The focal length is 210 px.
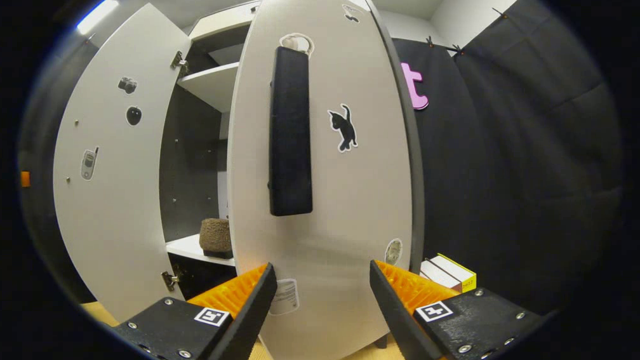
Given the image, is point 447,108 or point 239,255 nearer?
point 239,255

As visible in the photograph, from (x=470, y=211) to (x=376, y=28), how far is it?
83.3cm

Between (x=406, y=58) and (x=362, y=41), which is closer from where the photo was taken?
(x=362, y=41)

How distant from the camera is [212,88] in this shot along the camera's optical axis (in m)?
0.44

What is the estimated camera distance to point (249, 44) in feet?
0.47

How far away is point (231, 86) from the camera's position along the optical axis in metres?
0.45

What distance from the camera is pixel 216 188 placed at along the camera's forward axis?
0.59 metres

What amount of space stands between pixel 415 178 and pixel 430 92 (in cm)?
73.5

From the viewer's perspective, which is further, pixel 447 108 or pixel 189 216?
pixel 447 108

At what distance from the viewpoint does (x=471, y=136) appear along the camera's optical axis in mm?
714

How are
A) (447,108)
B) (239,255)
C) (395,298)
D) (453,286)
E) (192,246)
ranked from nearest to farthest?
(395,298)
(239,255)
(453,286)
(192,246)
(447,108)

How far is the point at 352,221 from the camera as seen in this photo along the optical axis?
216 mm

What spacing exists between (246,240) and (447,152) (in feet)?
2.78

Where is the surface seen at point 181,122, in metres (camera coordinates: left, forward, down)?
(0.356, 0.412, -0.160)

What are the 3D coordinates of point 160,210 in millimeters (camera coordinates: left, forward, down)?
(348, 338, 82)

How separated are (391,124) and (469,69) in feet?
3.38

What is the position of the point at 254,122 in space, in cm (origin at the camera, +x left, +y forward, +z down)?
(5.2, 14.9, -5.1)

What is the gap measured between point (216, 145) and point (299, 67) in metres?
0.55

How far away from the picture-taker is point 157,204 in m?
0.33

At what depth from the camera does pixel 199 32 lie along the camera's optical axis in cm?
35.2

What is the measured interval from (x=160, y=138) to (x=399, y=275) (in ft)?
1.62

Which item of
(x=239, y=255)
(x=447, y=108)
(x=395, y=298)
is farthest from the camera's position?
(x=447, y=108)

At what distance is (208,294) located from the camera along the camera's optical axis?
90 mm
